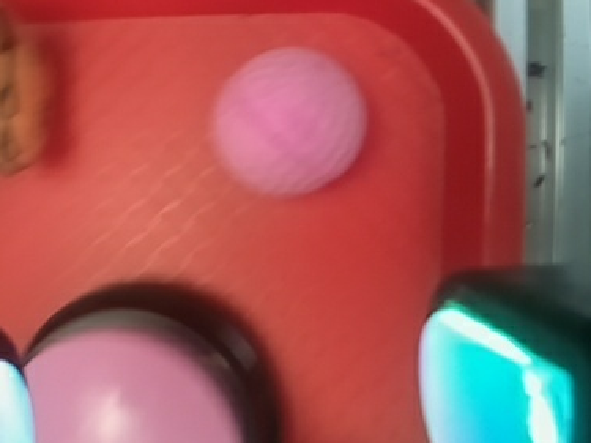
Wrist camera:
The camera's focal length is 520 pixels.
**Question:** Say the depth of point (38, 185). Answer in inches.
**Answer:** 6.7 in

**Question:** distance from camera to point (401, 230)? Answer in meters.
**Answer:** 0.165 m

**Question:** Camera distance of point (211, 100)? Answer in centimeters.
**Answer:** 16.7 cm

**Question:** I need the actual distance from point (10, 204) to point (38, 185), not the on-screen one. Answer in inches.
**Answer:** 0.5 in

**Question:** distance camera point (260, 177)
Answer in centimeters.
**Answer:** 13.6 cm

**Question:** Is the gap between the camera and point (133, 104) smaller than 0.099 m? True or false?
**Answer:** False

